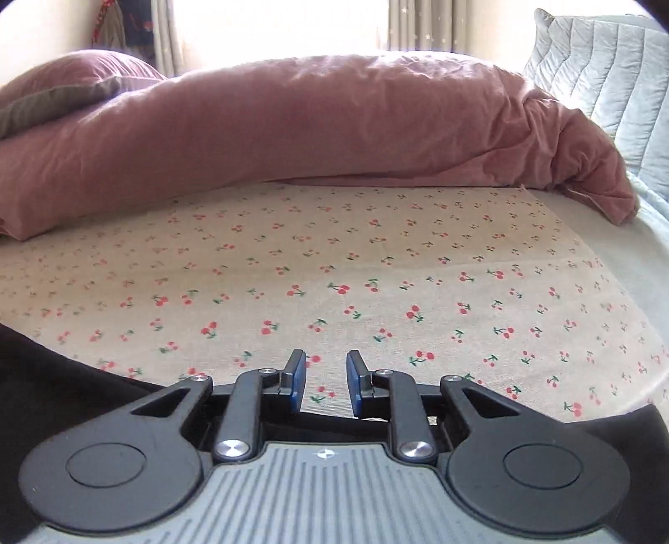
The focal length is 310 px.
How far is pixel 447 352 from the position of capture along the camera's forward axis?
0.200 meters

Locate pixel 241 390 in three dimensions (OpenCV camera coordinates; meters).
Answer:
(-0.024, 0.030, 0.082)

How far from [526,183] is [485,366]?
402 mm

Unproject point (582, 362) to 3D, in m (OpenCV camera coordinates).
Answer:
(0.204, 0.061, 0.180)

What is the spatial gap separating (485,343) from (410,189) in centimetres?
27.1

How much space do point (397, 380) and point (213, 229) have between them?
29.2 cm

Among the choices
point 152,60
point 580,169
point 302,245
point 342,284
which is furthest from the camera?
point 152,60

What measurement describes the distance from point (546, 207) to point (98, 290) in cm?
59.2

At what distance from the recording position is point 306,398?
0.576 ft

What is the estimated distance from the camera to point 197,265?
0.273 meters

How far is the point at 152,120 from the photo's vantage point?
0.306m

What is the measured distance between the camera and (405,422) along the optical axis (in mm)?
67

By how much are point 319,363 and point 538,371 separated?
0.159 m

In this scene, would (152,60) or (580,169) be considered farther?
(152,60)

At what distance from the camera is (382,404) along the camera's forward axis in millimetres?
91

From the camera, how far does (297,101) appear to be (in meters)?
0.336

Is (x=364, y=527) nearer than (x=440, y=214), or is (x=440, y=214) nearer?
(x=364, y=527)

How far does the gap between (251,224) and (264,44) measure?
2013 mm

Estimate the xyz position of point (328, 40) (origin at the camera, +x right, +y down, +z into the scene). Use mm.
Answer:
(9, -1625, 1595)

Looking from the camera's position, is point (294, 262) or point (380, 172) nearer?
point (294, 262)

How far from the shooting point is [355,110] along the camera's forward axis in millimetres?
351

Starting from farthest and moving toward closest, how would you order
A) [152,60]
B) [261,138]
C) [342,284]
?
[152,60] → [261,138] → [342,284]

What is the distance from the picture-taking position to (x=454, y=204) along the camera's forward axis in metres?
0.380
